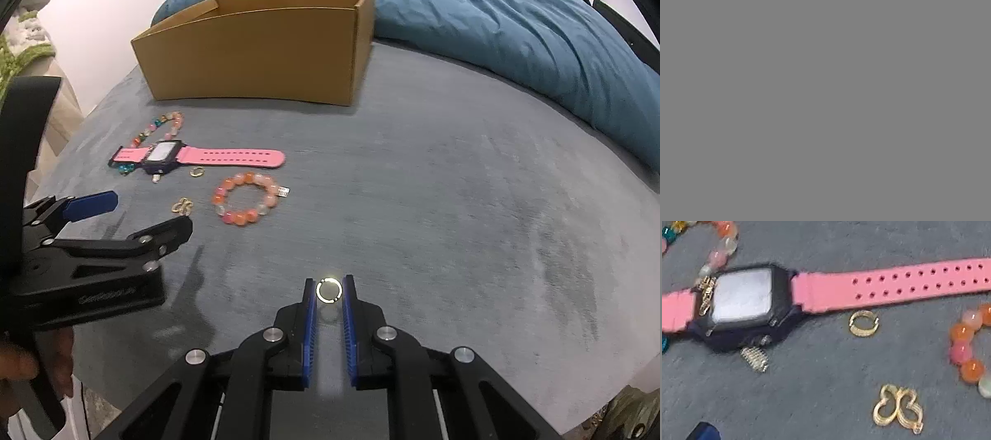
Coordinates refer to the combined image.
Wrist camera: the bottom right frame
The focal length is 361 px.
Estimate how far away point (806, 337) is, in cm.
15.9
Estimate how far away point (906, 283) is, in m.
0.173
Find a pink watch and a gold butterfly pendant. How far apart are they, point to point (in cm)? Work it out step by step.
Pink watch: pixel (742, 306), depth ≈ 15.4 cm
Gold butterfly pendant: pixel (899, 417), depth ≈ 13.9 cm
Offset in the image plane ≈ 8.2 cm
Depth offset = 15.4 − 13.9 = 1.5 cm
Distance = √(offset in the image plane² + depth offset²) = √(8.2² + 1.5²) = 8.3 cm
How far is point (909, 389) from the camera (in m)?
0.146
